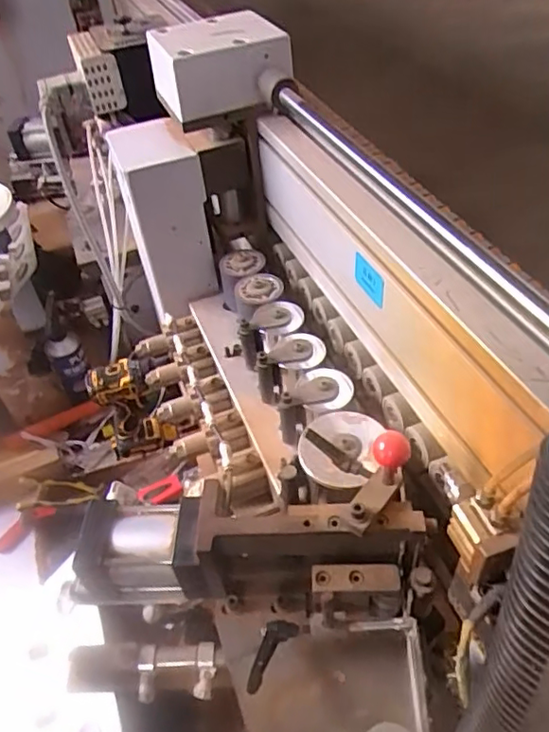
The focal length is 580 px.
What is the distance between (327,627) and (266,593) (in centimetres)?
8.5

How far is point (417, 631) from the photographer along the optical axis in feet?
1.662

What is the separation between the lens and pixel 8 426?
1084 mm

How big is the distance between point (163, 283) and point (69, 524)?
0.413 meters

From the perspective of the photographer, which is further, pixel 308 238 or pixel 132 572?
pixel 308 238

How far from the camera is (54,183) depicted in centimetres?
128.3

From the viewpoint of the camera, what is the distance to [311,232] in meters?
0.735

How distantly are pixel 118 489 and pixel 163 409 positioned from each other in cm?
20.6

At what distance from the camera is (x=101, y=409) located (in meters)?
1.151

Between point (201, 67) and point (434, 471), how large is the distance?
0.547 meters

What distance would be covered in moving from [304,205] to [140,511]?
1.355 feet

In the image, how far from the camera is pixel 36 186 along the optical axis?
1290 millimetres

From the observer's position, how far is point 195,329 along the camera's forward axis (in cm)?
89.0

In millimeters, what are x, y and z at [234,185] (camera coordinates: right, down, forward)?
(-59, -266, 855)

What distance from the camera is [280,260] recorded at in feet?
2.927

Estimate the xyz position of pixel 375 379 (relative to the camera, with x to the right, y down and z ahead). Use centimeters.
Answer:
(11.9, 1.6, 68.6)

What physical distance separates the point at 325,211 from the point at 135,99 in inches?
17.11

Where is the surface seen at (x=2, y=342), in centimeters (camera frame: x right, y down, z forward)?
(-63.5, -5.4, 135.4)

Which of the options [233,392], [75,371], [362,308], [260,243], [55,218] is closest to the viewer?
[362,308]

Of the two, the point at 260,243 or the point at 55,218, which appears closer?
the point at 260,243

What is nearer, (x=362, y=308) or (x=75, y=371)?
(x=362, y=308)

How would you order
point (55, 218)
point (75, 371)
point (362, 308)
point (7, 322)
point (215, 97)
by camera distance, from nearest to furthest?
point (362, 308)
point (215, 97)
point (75, 371)
point (7, 322)
point (55, 218)

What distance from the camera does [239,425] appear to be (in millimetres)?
753
